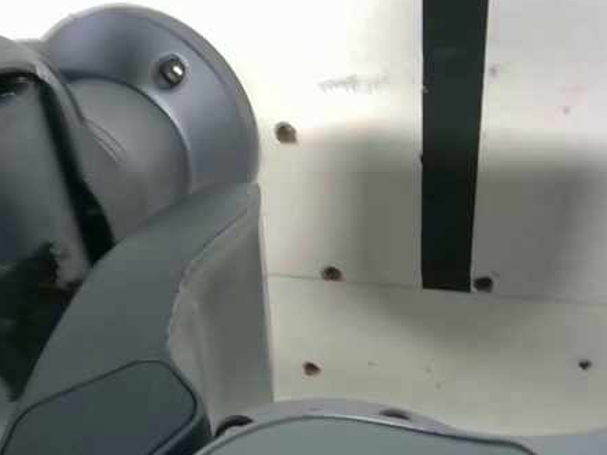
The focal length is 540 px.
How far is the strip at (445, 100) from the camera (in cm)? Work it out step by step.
Physical size ≈ 2.0 cm
Endpoints: (422, 100), (481, 100)
Apparent size = 481 − 422 = 59 px
Distance from the camera = focal length × physical size / apparent size = 540 × 2.0 / 59 = 18.3 cm
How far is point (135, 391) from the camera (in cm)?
7.0
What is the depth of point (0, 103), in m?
0.125
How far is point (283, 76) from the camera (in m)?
0.202
